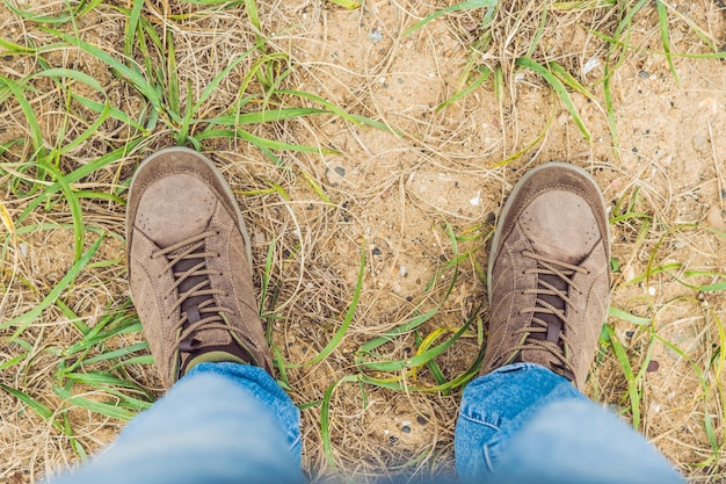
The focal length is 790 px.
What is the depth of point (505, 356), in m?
0.698
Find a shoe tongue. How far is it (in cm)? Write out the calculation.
Location: (211, 336)
Edges: (182, 259), (216, 361)
Size in pixels = sqrt((216 - 182)^2 + (361 - 259)^2) = 108 px
Actual size ≈ 9.5 cm
Distance = focal length * actual size / size in pixels = 790 * 9.5 / 108 = 69.5 cm
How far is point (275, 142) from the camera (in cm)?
69.1
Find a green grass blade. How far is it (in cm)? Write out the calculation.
Location: (557, 89)
Edges: (523, 57), (589, 139)
Size in pixels = sqrt((589 - 523)^2 + (139 - 57)^2) = 105 px
Actual size ≈ 9.3 cm
Distance = focal length * actual size / size in pixels = 790 * 9.3 / 105 = 70.0 cm
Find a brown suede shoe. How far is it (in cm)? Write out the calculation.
Location: (191, 266)
Edges: (166, 150), (212, 361)
Size in pixels = sqrt((212 - 166)^2 + (361 - 150)^2) = 216 px
Actual size ≈ 19.5 cm
Distance = focal length * actual size / size in pixels = 790 * 19.5 / 216 = 71.3 cm
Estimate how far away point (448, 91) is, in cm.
70.2
